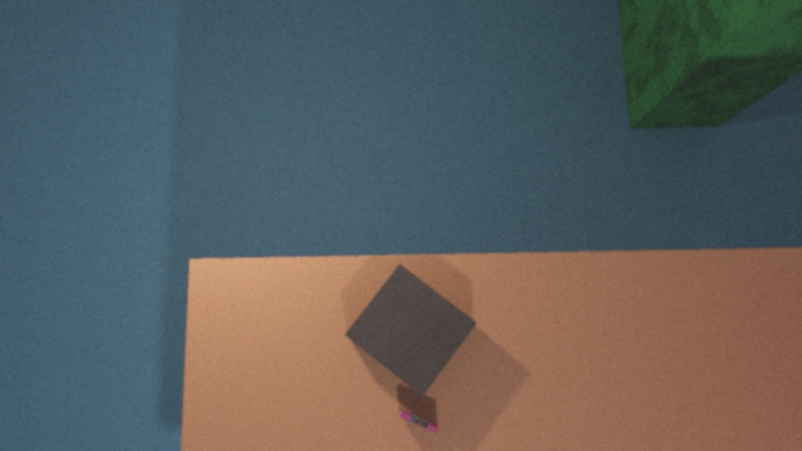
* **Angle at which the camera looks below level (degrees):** 79
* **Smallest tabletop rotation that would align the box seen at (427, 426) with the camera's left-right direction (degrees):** 23
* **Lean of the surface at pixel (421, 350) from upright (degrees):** 90
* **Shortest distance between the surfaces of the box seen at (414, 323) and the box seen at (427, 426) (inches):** 1.2
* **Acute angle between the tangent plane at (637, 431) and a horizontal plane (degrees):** 0
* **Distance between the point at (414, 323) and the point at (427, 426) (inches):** 5.4
